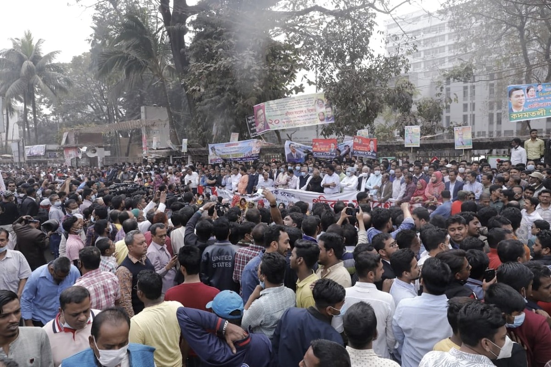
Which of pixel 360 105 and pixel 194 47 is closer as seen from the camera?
pixel 360 105

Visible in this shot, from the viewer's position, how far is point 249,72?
16.8 m

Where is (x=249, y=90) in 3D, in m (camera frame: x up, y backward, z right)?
(3.87, -17.44, -1.08)

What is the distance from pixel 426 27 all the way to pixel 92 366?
76.4 metres

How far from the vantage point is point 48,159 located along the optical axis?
37.2 m

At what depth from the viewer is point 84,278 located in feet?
12.2

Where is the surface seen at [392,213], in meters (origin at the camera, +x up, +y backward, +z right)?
(-0.42, -6.03, 1.68)

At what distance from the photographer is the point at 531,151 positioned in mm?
10852

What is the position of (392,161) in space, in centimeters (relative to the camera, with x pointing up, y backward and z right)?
(65, -1229, 341)

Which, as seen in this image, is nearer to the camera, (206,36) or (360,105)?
(360,105)

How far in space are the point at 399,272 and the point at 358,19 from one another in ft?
44.2

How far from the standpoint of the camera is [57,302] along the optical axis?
4102 mm

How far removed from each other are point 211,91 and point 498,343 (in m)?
17.6

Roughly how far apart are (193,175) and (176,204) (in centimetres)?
883

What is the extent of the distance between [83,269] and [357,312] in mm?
2688

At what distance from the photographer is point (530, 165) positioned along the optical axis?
9.54 metres

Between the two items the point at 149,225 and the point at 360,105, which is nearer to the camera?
the point at 149,225

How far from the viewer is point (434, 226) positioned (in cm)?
443

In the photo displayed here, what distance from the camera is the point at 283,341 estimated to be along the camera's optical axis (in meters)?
2.80

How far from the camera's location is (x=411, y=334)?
9.55ft

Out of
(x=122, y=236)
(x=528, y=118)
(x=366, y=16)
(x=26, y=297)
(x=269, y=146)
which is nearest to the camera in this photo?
(x=26, y=297)

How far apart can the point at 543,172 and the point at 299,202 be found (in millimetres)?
5390

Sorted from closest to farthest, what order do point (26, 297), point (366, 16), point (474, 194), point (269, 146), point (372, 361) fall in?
point (372, 361) < point (26, 297) < point (474, 194) < point (366, 16) < point (269, 146)
